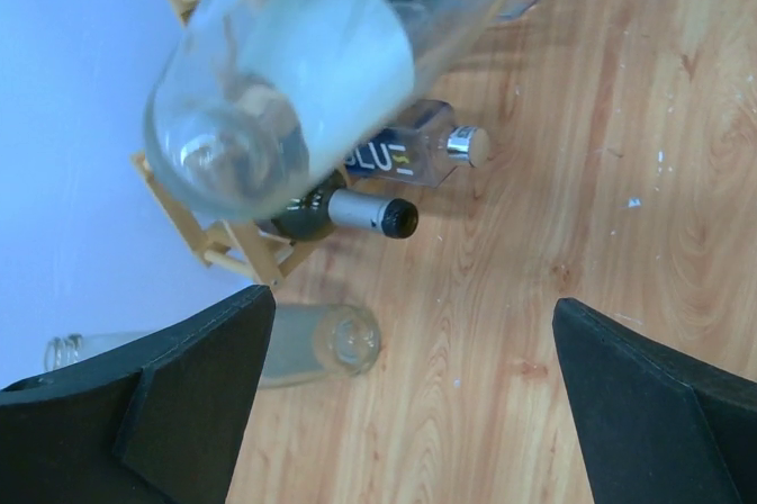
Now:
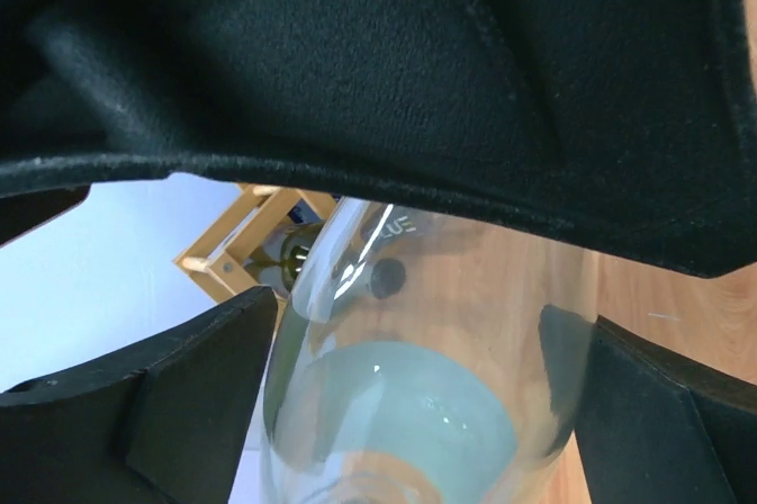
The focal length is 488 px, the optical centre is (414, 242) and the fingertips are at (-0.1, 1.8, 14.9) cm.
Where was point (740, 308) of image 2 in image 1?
[699, 323]
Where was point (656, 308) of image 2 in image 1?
[623, 310]
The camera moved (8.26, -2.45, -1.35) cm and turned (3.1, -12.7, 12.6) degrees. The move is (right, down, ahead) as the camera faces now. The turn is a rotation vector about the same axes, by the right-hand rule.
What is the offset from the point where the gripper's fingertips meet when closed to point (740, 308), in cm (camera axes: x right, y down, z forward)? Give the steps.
Match in image 1: (699, 323)
Lens distortion: small
Corrected for the turn = (699, 323) rotated by (-3.1, 12.7, -12.6) degrees = (889, 278)
Parallax in x = 889 - 740 = 149 px
Pixels from centre = 889 - 414 = 475 px
Depth = (focal length × move right - pixels from centre × move ahead) / parallax = (488 × 8.26 - 475 × (-1.35)) / 149 = (4030.88 - (-641.25)) / 149 = 4672.13 / 149 = 31.4 cm
Right of the camera ≈ 21.3 cm
Down from the camera ≈ 4.3 cm
Offset = (right, down, depth) - fingertips = (21.3, 4.3, 31.4) - (-0.1, 1.8, 14.9) = (21.4, 2.5, 16.5) cm
Is that point where the fingertips would close? no
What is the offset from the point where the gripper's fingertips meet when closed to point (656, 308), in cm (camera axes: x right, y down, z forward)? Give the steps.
Match in image 1: (623, 310)
Lens distortion: small
Corrected for the turn = (623, 310) rotated by (-3.1, 12.7, -12.6) degrees = (784, 281)
Parallax in x = 784 - 656 = 128 px
Pixels from centre = 784 - 414 = 370 px
Depth = (focal length × move right - pixels from centre × move ahead) / parallax = (488 × 8.26 - 370 × (-1.35)) / 128 = (4030.88 - (-499.5)) / 128 = 4530.38 / 128 = 35.4 cm
Right of the camera ≈ 17.7 cm
Down from the camera ≈ 4.9 cm
Offset = (right, down, depth) - fingertips = (17.7, 4.9, 35.4) - (-0.1, 1.8, 14.9) = (17.8, 3.1, 20.5) cm
Is that point where the fingertips would close? no
